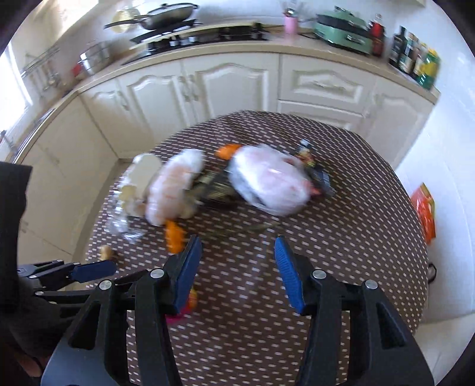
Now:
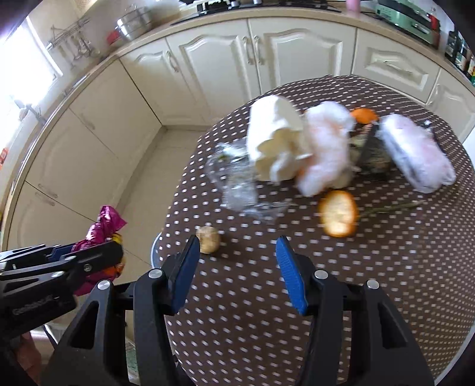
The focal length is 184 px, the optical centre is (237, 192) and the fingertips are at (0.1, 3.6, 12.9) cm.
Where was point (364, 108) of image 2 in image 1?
[234, 144]
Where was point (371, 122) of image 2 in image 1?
[232, 157]
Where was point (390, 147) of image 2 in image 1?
[235, 178]
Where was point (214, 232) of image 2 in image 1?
[108, 248]
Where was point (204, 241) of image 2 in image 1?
[102, 254]
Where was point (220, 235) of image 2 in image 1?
[113, 250]
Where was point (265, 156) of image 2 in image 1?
[124, 201]
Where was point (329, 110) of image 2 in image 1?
[183, 157]
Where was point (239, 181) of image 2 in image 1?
[118, 216]
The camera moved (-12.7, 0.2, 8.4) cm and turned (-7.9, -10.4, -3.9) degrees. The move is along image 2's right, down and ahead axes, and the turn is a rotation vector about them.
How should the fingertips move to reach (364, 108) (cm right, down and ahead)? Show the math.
Same point in image 1: (234, 144)
Lens distortion: too large to triangulate
Estimated depth ~ 18.9 cm
Right of the camera ~ 17.5 cm
Down from the camera ~ -11.6 cm
Offset = (right, down, depth) - fingertips = (17.5, -11.6, 18.9) - (0.1, 3.6, 12.9) = (17.4, -15.2, 6.0) cm
Between the fingers? no
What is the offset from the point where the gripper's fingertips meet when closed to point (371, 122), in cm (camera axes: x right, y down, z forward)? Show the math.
Same point in image 1: (232, 157)
Lens distortion: too large to triangulate
Estimated depth ~ 17.9 cm
Right of the camera ~ 17.6 cm
Down from the camera ~ -9.2 cm
Offset = (right, down, depth) - fingertips = (17.6, -9.2, 17.9) - (0.1, 3.6, 12.9) = (17.5, -12.8, 5.0) cm
Between the fingers? no
